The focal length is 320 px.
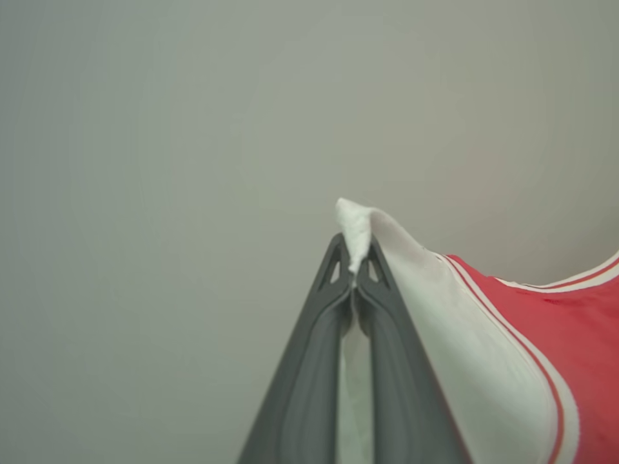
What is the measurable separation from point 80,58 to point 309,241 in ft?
0.945

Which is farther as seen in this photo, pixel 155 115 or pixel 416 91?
pixel 155 115

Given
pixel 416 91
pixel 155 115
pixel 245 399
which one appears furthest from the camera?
pixel 245 399

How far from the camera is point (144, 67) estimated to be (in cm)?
31.9

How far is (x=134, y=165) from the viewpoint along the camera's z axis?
1.028 feet

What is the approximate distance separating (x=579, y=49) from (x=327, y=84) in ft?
0.907

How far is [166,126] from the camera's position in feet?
1.041

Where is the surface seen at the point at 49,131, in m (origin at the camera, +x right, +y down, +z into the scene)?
(-0.256, -0.100, 0.323)

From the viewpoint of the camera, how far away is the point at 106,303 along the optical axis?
1.065ft

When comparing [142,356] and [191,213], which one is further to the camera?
[142,356]

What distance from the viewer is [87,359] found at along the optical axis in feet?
1.113

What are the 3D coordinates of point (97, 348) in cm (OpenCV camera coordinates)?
(-21.4, 11.8, 33.6)

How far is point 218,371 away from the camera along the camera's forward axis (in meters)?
0.347

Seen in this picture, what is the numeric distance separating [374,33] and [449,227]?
0.209 m

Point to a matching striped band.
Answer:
(606, 270)

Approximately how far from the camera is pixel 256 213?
0.310 m

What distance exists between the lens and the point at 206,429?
36.6cm

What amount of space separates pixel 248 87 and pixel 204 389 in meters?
0.319
